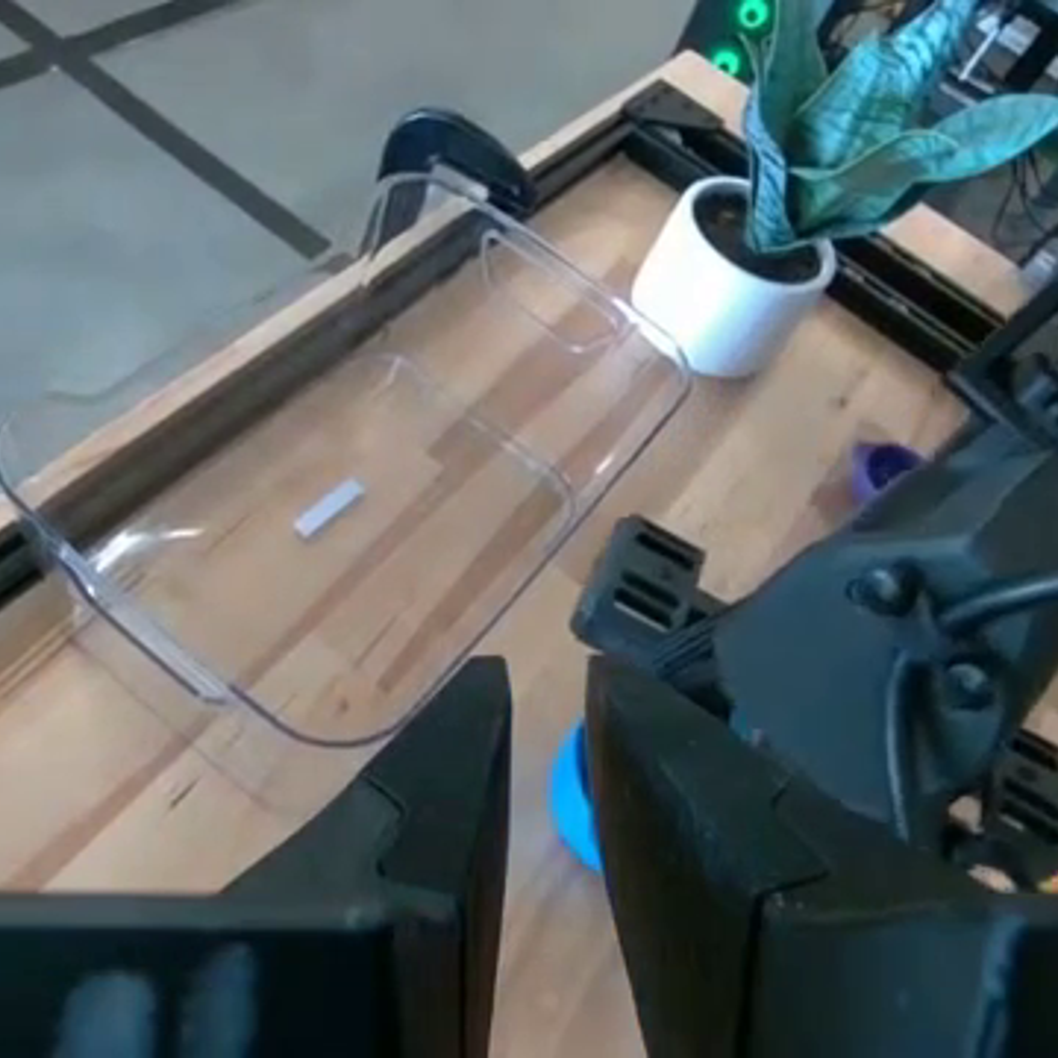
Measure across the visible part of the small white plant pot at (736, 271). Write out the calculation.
True span ≈ 9.7 cm
Opposite edges: (661, 230), (792, 330)
Span in the image = √((792 - 661)² + (330 - 230)²) = 165 px
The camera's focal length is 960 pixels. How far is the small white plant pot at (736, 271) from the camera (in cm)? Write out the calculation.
Depth = focal length × true span / span in the image = 960 × 9.7 / 165 = 56.4 cm
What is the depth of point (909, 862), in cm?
6.3
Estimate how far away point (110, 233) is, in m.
1.749
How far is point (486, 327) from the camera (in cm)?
55.6
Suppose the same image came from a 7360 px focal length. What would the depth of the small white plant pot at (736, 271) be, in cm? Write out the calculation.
Depth = focal length × true span / span in the image = 7360 × 9.7 / 165 = 432.7 cm
